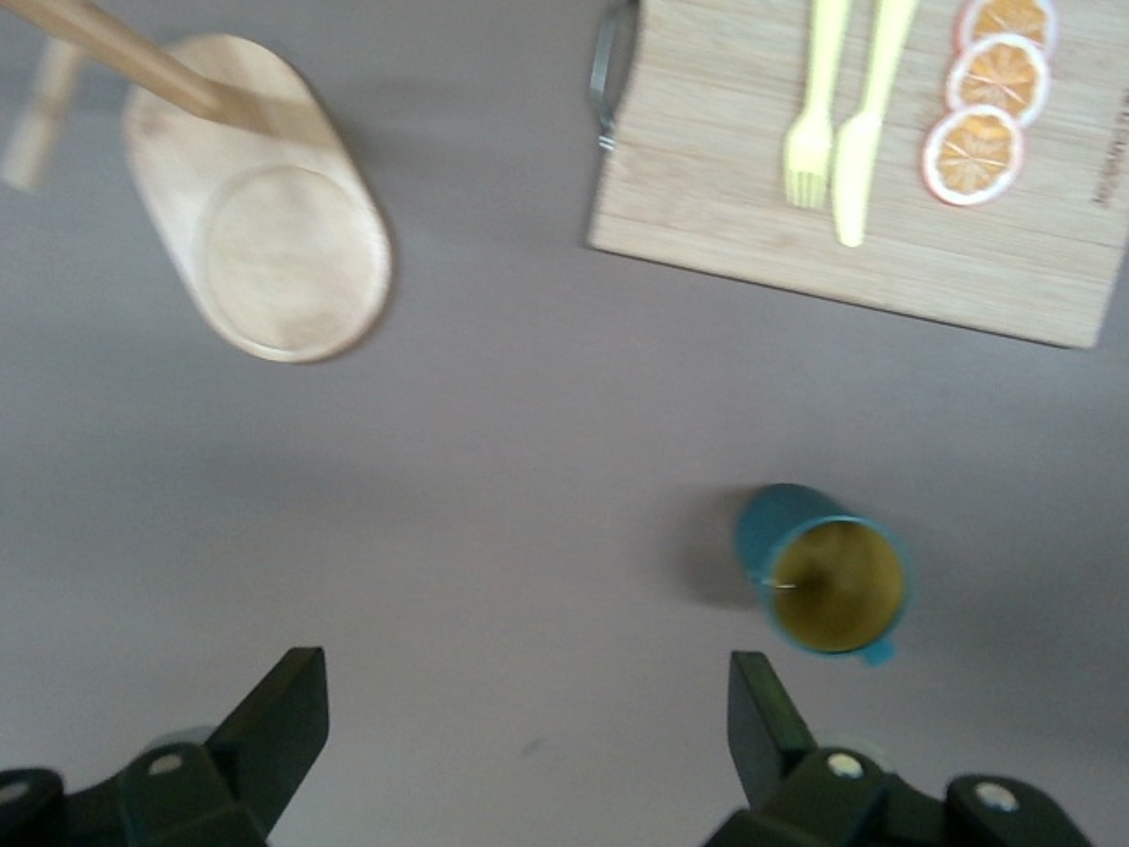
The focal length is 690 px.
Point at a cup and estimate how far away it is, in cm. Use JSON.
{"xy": [829, 572], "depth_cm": 45.9}
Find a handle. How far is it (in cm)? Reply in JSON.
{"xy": [124, 52], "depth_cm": 35.7}
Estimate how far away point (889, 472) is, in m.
0.465
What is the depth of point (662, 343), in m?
0.460
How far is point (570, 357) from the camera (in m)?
0.464
